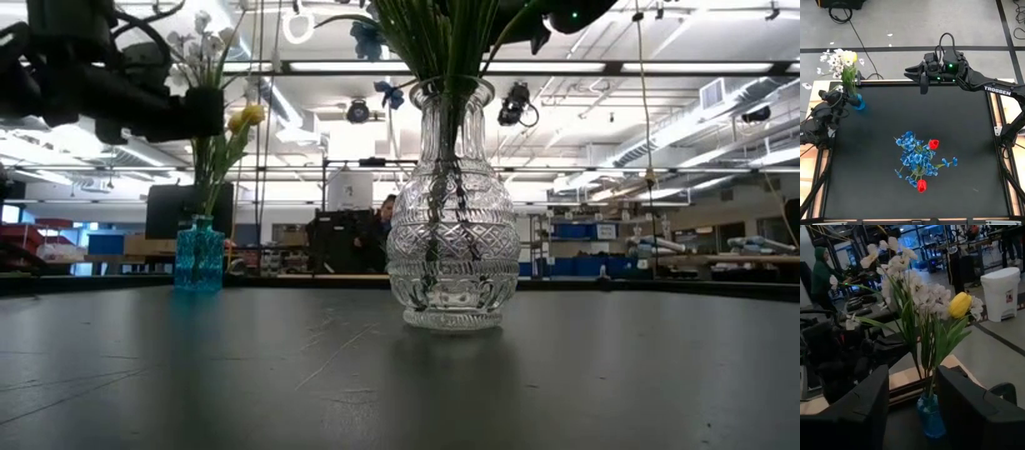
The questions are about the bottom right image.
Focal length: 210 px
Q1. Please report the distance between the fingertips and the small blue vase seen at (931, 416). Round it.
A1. 0.38 meters

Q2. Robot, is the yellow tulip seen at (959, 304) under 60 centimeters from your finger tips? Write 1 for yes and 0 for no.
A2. 1

